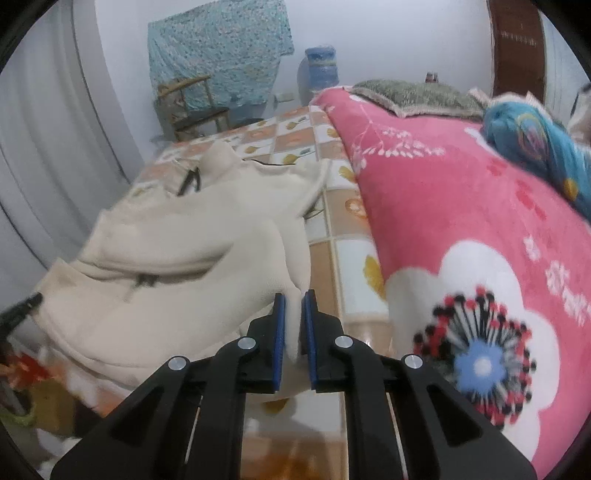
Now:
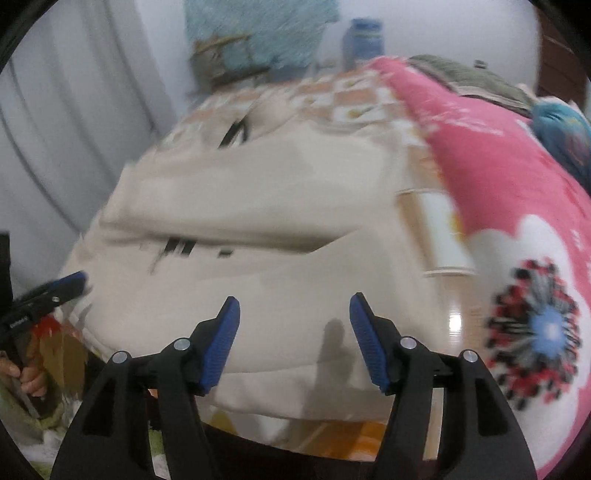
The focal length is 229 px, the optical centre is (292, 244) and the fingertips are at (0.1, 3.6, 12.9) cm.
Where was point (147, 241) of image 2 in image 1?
[120, 278]
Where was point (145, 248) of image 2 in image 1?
[120, 283]
